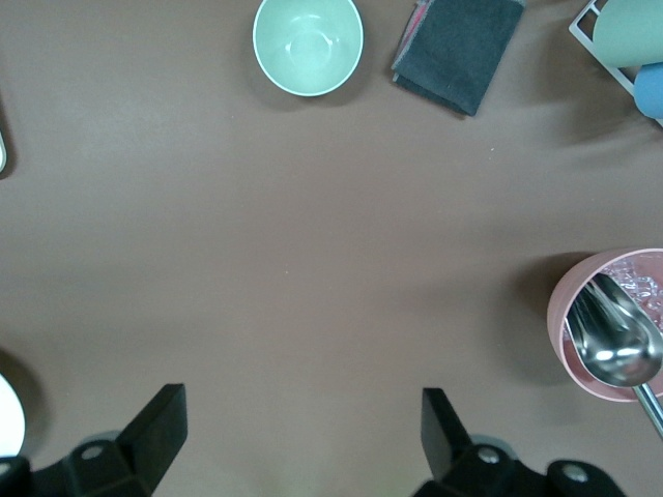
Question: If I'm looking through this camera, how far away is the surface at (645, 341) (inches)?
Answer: Around 19.2 inches

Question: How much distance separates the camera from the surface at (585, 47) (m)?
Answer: Around 0.478 meters

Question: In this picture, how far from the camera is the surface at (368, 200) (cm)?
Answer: Around 52.1 centimeters

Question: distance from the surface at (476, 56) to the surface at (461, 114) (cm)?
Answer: Around 6.6 centimeters

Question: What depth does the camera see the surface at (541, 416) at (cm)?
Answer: Around 59.6 centimeters

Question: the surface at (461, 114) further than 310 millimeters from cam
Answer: Yes

